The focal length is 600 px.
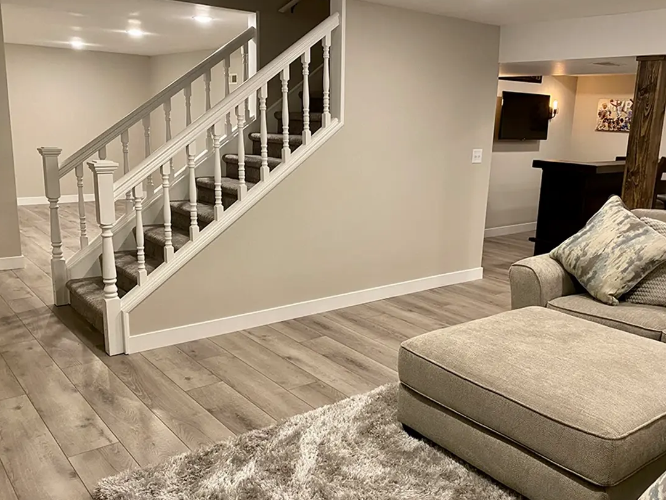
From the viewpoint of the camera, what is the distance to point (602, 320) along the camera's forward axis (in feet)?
9.25

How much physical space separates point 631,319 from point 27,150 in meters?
8.39

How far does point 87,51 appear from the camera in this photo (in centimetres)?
884

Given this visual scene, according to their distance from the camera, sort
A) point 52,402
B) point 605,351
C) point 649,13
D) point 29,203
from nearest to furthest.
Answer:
point 605,351 < point 52,402 < point 649,13 < point 29,203

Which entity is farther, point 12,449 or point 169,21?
point 169,21

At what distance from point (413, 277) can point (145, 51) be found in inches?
234

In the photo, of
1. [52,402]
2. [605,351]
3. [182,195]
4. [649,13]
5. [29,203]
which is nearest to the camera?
[605,351]

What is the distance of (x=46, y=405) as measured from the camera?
114 inches

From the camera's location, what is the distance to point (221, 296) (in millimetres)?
3821

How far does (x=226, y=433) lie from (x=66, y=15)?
4.54 meters

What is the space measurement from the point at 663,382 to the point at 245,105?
154 inches

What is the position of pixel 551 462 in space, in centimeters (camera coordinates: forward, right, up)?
(198, 72, -70)

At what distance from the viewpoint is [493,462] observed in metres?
2.17

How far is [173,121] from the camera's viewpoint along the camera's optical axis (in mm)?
9115

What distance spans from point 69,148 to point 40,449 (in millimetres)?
7405

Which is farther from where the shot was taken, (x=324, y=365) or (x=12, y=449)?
(x=324, y=365)

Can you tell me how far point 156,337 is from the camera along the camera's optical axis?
361 centimetres

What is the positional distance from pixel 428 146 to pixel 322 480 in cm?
300

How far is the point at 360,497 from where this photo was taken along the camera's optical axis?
2.16 meters

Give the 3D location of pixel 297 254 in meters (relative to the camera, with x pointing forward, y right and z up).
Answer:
(4.12, -0.24, -0.03)

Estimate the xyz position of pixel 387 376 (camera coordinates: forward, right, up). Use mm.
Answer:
(3235, 291, -677)

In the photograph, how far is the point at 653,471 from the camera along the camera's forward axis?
201 cm
